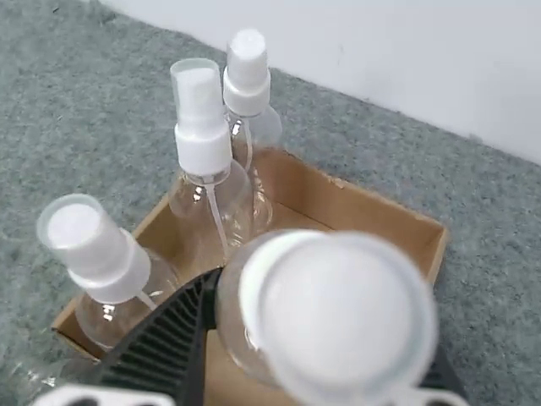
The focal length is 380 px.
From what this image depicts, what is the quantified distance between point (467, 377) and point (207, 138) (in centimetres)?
20.7

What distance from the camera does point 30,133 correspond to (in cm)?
39.6

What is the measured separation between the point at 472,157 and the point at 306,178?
19.4 cm

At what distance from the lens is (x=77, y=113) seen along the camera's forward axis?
0.42 metres

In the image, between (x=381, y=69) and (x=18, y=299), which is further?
(x=381, y=69)

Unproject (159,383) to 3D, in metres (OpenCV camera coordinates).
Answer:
(-0.025, 0.038, 0.082)

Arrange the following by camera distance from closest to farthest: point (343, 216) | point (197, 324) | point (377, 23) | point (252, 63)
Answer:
point (197, 324), point (252, 63), point (343, 216), point (377, 23)

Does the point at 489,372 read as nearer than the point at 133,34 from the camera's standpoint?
Yes

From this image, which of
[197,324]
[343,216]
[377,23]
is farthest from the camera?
[377,23]

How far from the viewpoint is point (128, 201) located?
356 millimetres

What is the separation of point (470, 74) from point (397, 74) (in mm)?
72

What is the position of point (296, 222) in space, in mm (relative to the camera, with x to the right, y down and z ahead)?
(15, 15, 304)

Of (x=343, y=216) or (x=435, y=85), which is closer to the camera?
(x=343, y=216)

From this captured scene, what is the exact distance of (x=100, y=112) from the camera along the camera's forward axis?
0.42 metres

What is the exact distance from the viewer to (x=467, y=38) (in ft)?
1.18

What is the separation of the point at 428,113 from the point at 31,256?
40.9 cm

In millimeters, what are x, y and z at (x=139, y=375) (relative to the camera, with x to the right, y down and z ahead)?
(-29, 37, 82)

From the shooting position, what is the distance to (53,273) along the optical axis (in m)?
0.25

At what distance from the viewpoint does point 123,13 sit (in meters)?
0.52

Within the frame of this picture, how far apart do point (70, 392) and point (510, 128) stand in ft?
1.48

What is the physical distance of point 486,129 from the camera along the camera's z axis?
16.51 inches

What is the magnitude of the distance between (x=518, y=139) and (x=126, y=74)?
448 millimetres

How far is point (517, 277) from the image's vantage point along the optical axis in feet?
0.89
